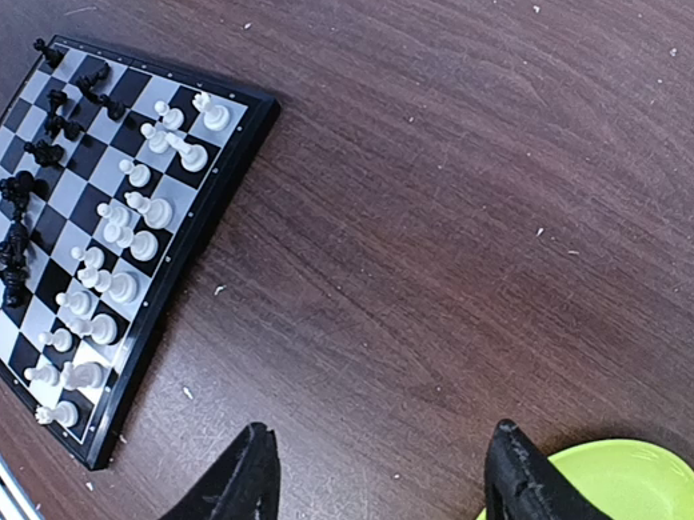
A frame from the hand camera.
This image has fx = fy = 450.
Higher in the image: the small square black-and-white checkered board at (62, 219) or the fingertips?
the small square black-and-white checkered board at (62, 219)
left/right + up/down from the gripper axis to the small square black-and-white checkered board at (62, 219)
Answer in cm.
23.1 centimeters left, 3.7 centimeters down
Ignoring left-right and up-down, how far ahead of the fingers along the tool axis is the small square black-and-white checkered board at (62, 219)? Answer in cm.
18.9 centimeters
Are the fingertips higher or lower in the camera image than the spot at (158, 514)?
higher
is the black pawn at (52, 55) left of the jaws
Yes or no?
yes
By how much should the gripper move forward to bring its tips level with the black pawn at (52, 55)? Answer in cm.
29.9 centimeters
